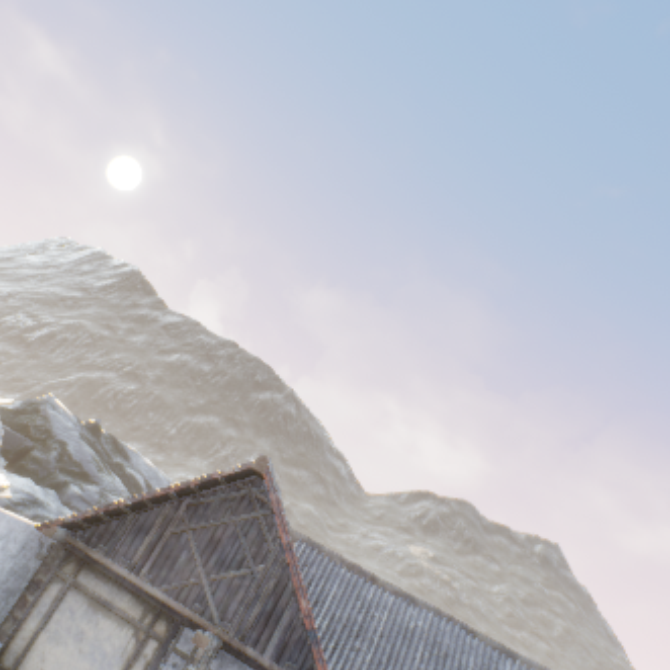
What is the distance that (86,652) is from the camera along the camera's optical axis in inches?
453

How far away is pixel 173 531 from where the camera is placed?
12163 millimetres

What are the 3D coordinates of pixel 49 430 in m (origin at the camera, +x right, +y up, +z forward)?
(-13.48, -4.51, 29.60)

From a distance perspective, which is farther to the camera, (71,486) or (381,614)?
(71,486)

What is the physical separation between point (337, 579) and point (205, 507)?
23.9ft

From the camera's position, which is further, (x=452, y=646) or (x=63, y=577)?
(x=452, y=646)

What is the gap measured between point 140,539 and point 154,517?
1.53 ft

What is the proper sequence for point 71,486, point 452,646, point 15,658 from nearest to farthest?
point 15,658 < point 452,646 < point 71,486

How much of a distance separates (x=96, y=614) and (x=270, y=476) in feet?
13.4

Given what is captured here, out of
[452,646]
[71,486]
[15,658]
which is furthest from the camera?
[71,486]

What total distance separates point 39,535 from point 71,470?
703 inches

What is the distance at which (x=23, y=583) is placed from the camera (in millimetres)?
12195

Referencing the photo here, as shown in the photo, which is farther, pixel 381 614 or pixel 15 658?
pixel 381 614

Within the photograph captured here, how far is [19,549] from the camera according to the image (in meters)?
11.8

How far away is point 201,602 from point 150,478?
22349 mm

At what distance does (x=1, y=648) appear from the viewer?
11465 mm

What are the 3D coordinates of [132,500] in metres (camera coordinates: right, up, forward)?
(-3.77, -3.07, 11.77)

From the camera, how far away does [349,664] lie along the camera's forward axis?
632 inches

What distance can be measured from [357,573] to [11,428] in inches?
781

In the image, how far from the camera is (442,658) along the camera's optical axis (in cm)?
1708

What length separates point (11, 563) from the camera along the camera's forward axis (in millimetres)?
11694

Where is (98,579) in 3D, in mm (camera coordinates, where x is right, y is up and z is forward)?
(-4505, -4633, 12038)

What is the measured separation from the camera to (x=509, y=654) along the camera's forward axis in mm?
17885
